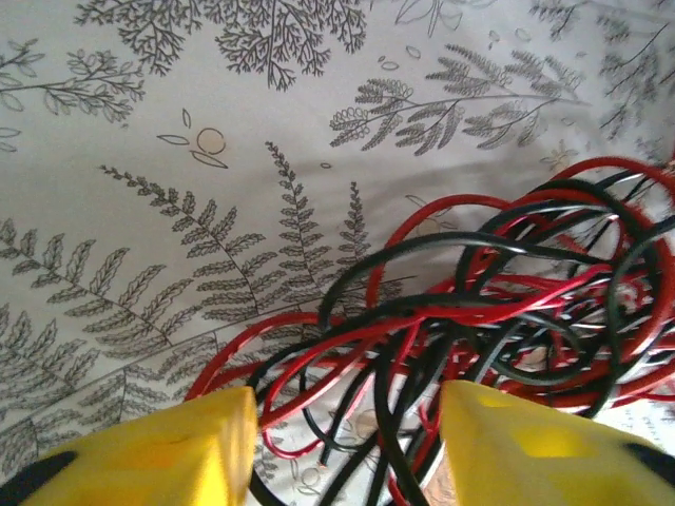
- Where along the depth axis is the spot at 344,389, counting from the camera (inches)?
- About 5.1 inches from the camera.
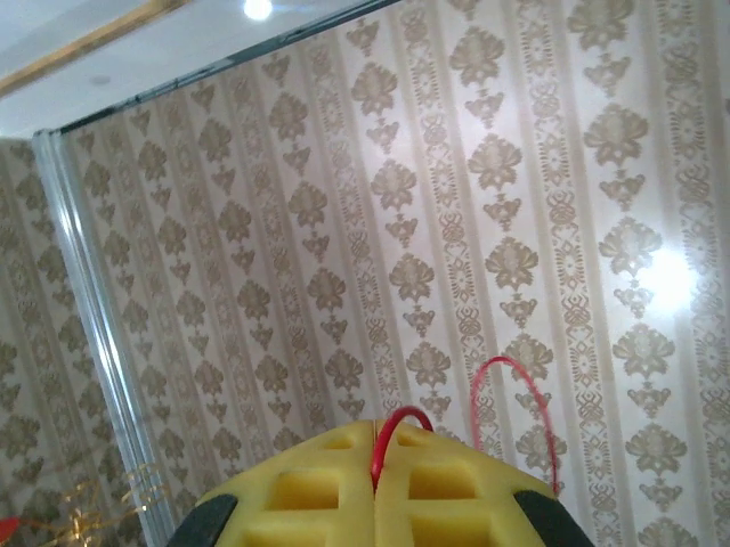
- Where along the depth axis is the spot at 575,489, counting from the camera (inches)?
- About 24.5 inches from the camera.
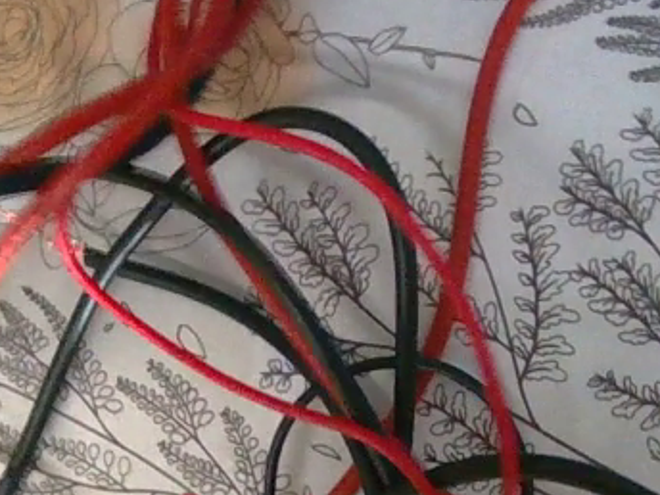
- Where along the depth axis is the spot at 396,350, counting from the camera (inches)?
- About 4.6 inches from the camera.
